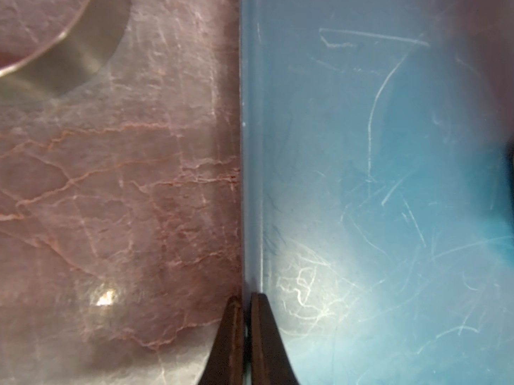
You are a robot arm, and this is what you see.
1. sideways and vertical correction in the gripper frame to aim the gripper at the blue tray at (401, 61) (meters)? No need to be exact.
0.07 meters right / 0.08 meters up
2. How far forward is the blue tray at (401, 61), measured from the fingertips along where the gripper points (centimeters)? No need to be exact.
5 centimeters
